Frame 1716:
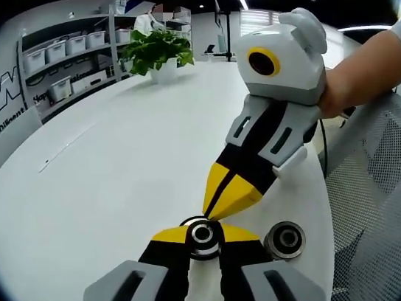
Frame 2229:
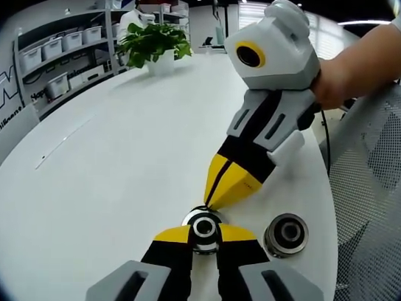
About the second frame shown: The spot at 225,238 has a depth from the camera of 8.7 cm.
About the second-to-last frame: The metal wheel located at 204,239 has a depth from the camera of 12.3 cm.
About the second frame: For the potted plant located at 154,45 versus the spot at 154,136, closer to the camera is the spot at 154,136.
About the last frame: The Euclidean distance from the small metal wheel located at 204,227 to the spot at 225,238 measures 4.3 cm.
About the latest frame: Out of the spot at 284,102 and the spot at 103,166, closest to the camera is the spot at 284,102.
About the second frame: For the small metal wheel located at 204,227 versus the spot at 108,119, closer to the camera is the small metal wheel located at 204,227.
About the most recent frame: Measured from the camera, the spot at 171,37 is 56.3 cm away.
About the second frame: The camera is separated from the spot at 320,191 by 15.4 cm.
